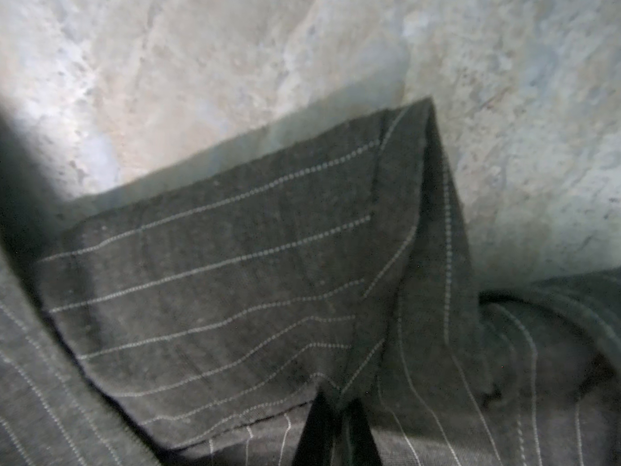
Prompt: How big is the depth gap between the point at (248,444) and the point at (436,15)?
Response: About 36 millimeters.

Prompt: Looking at this photo, would you say the point at (103,388) is nearer to the camera than the point at (376,4)?
Response: No.

Prompt: Please report the distance between the lens and the point at (530,145).
Response: About 63 millimeters.

Prompt: Guess how far the point at (323,413) is from the lens.
Response: About 79 millimeters.

